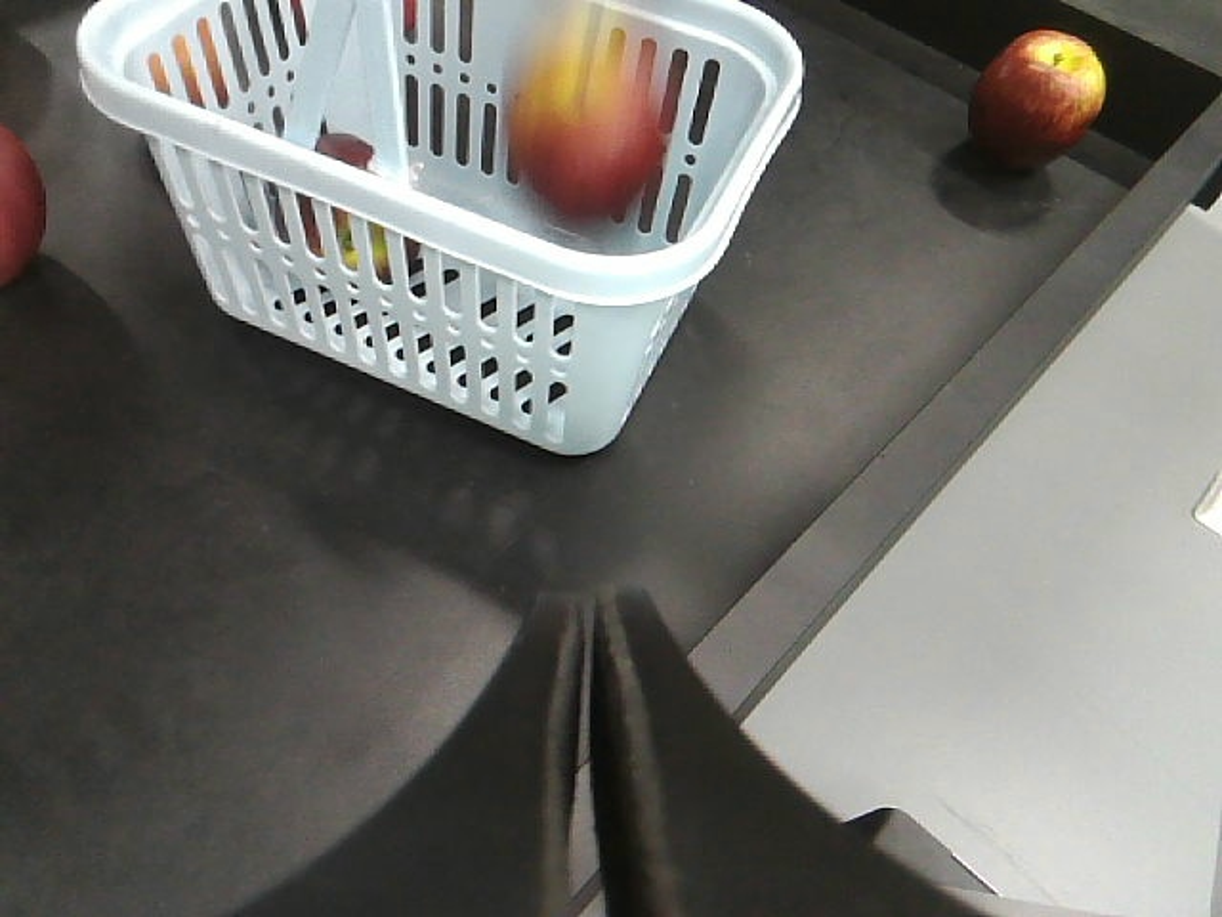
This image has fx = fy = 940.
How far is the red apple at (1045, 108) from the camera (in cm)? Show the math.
True span ≈ 7.2 cm
Endpoints: (995, 58), (1078, 140)
Span in pixels = √((1078 - 995)² + (140 - 58)²) = 117 px
Depth = focal length × true span / span in pixels = 940 × 7.2 / 117 = 57.8 cm
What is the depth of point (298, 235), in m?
0.395
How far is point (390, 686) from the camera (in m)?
0.385
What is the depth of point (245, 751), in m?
0.364
